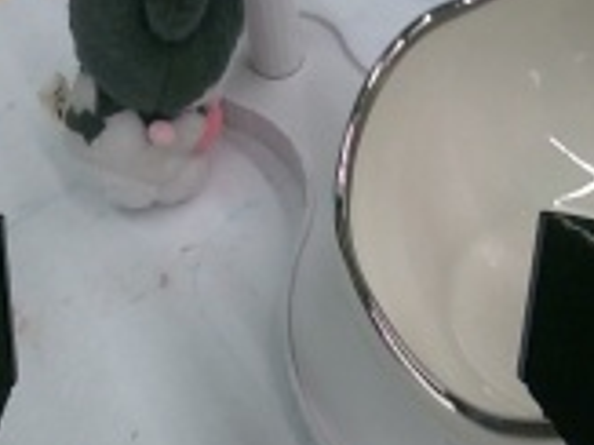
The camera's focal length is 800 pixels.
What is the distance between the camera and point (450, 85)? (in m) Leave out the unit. 0.225
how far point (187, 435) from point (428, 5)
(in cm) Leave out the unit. 20.4
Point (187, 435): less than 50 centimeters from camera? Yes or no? Yes
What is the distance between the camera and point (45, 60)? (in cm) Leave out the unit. 35.1
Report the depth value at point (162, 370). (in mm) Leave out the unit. 256
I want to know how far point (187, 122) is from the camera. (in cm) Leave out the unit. 26.9
